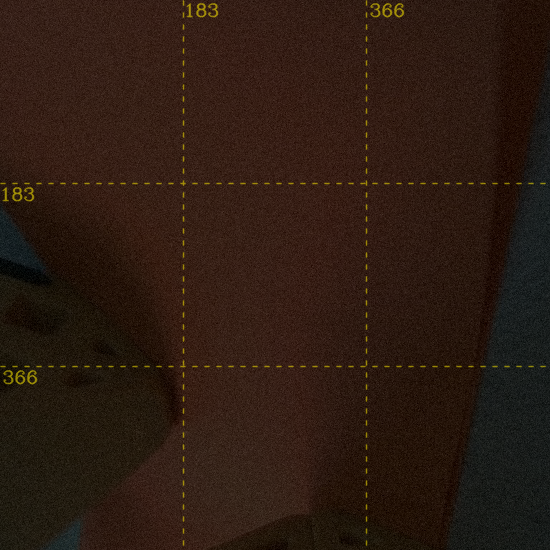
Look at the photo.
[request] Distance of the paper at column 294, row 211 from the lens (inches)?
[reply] 2.6 inches
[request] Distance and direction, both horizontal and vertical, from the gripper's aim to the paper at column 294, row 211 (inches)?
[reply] Left: 0.1 inches, up: 2.2 inches
